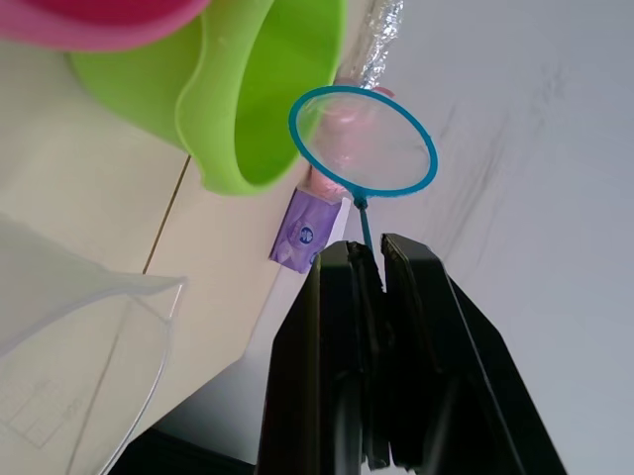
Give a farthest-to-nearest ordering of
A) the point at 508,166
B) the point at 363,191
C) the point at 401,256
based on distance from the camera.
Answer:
1. the point at 508,166
2. the point at 363,191
3. the point at 401,256

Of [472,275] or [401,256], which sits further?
[472,275]

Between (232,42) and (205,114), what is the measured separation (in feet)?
0.097

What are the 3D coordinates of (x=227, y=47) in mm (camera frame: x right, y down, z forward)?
(-29, -62, 127)

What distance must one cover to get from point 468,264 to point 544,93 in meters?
0.277

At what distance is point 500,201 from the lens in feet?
1.933

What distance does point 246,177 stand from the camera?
0.626ft

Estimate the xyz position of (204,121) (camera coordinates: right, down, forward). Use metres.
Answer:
(-0.043, -0.043, 0.147)

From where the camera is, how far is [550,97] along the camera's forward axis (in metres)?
0.565

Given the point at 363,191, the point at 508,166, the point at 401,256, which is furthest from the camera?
the point at 508,166

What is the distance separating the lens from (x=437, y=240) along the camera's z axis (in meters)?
0.613

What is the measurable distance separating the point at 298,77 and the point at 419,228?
0.433 meters

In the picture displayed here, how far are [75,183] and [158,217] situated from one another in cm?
8.1

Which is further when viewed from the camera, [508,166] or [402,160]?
[508,166]

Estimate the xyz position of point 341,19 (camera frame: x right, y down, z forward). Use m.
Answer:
(0.013, -0.114, 0.203)

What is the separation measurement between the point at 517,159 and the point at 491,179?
1.82 inches

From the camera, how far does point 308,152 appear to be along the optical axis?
16.5cm

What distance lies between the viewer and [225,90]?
0.140 m

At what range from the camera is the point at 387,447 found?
6.5cm

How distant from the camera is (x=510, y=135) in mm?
581

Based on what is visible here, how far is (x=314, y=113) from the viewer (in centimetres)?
17.3

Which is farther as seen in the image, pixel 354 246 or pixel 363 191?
pixel 363 191

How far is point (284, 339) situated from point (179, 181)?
24.9cm
